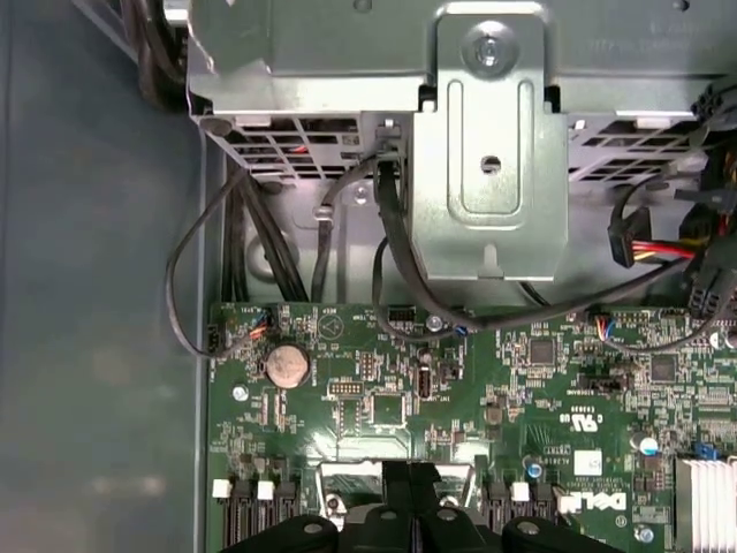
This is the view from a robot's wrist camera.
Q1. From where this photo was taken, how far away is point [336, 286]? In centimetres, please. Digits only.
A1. 23.8

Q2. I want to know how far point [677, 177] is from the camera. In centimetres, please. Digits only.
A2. 20.6

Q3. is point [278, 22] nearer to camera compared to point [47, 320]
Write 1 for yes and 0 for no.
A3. 0

